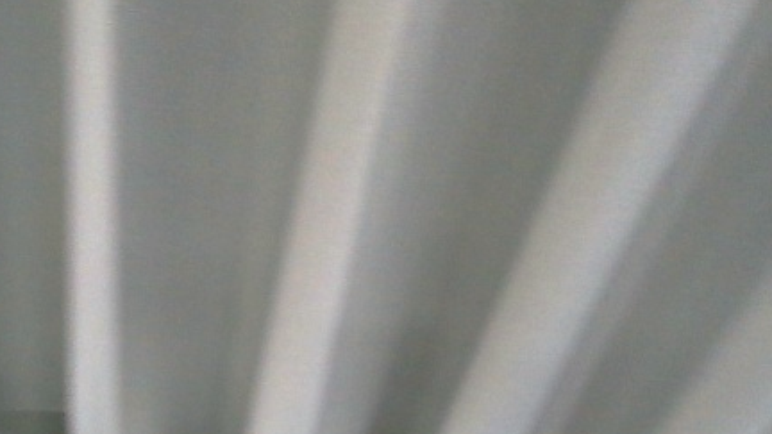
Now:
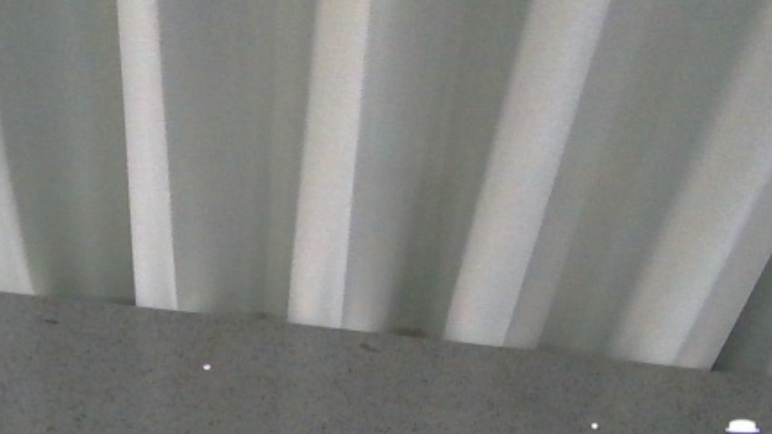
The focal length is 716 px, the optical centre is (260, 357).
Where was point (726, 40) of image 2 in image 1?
[757, 243]
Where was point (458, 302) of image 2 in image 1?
out of view
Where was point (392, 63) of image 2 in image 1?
[383, 234]
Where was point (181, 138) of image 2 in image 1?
[132, 283]
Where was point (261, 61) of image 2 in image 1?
[233, 204]
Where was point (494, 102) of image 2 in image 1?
[494, 278]
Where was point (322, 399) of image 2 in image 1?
out of view
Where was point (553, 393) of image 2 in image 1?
out of view
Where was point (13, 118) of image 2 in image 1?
out of view
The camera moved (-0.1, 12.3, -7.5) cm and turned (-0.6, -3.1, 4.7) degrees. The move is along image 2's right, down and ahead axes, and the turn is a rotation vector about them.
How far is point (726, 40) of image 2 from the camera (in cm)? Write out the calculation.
Same point in image 1: (757, 243)
Lens distortion: small
With the camera's turn undone = (757, 243) rotated by (0.6, 3.1, -4.7) degrees = (806, 187)
Disparity in y = 187 − 40 = 147 px
Pixels from centre = 187 − 357 = -170 px
Depth = (focal length × move down − pixels from centre × move ahead) / disparity = (716 × 12.3 − (-170) × (-7.5)) / 147 = (8806.8 − 1275) / 147 = 7531.8 / 147 = 51.2 cm
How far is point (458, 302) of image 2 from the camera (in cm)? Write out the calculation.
Same point in image 1: out of view, so can't triangulate
Estimated depth ≈ 63.7 cm
